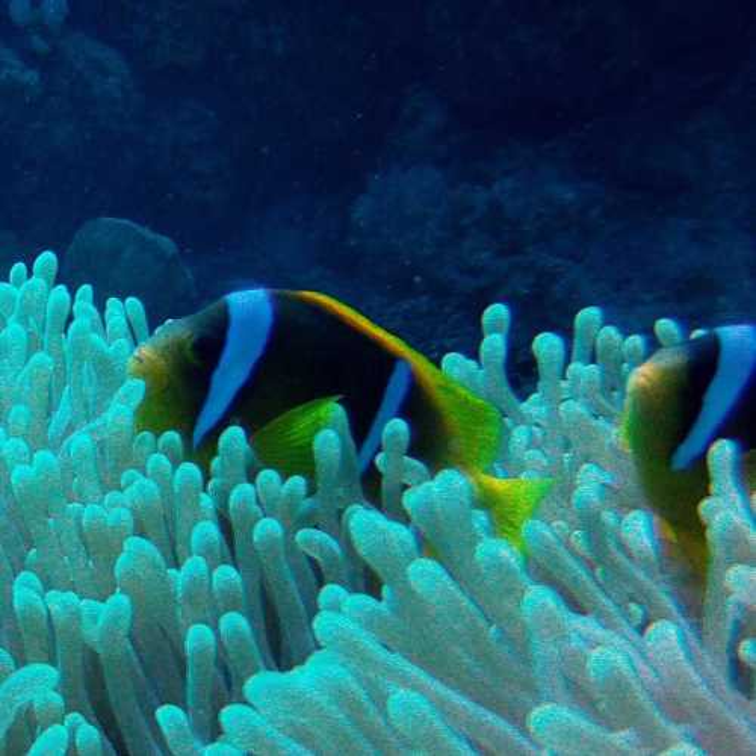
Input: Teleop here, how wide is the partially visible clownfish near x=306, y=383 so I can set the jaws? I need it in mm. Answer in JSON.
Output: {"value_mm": 43}
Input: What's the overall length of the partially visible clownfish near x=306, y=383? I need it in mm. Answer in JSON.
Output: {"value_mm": 105}
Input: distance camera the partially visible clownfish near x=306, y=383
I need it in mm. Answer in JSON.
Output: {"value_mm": 382}
